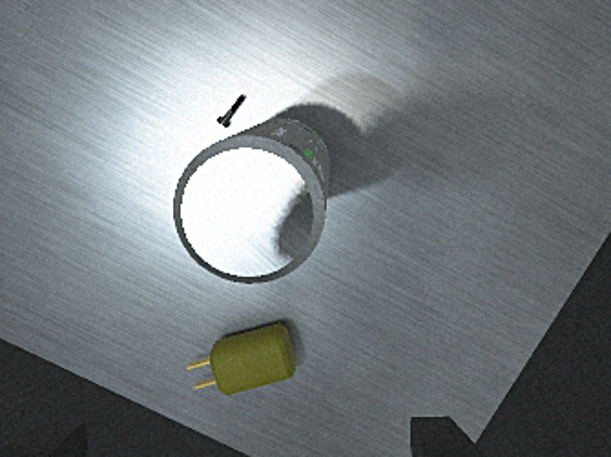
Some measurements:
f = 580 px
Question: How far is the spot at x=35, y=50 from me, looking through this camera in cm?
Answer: 32.3 cm.

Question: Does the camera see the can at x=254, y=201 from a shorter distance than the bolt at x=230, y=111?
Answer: Yep.

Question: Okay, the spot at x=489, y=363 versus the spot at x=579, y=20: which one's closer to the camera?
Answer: The spot at x=579, y=20.

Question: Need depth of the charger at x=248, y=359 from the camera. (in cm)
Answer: 33.1 cm.

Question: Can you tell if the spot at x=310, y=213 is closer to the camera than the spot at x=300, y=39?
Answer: Yep.

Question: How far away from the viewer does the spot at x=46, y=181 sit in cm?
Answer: 34.0 cm.

